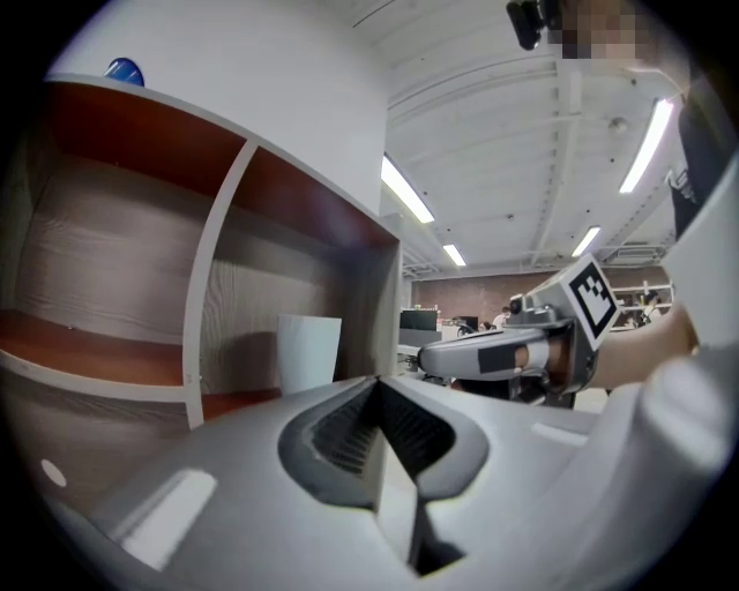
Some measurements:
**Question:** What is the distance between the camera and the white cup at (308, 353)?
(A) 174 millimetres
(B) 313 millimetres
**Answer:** A

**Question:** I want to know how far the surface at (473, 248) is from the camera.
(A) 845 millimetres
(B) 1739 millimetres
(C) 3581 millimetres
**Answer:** C

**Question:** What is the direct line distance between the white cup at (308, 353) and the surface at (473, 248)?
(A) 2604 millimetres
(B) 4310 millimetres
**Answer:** B

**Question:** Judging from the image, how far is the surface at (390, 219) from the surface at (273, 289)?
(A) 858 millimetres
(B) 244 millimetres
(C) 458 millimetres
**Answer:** B

